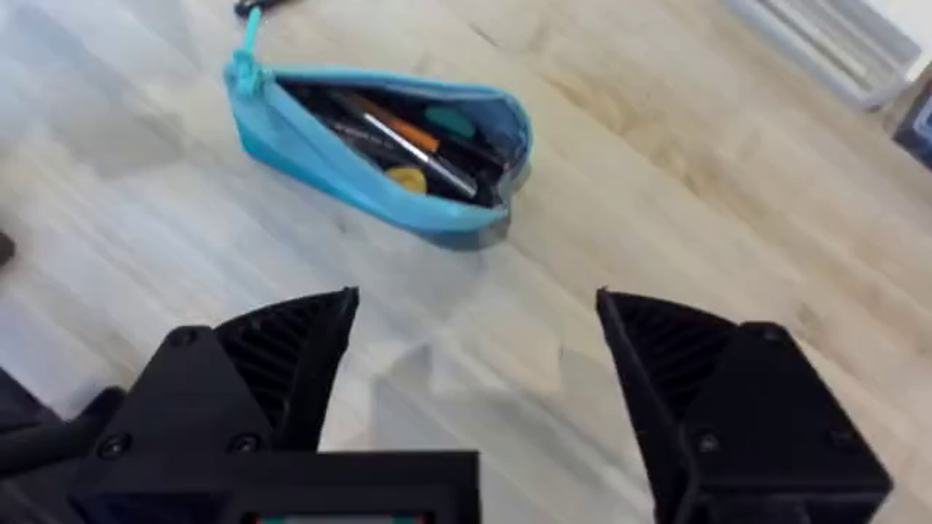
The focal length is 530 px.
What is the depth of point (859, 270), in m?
0.46
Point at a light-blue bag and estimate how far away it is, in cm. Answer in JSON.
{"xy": [286, 137], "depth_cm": 39.0}
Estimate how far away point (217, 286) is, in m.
0.42
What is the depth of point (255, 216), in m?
0.43
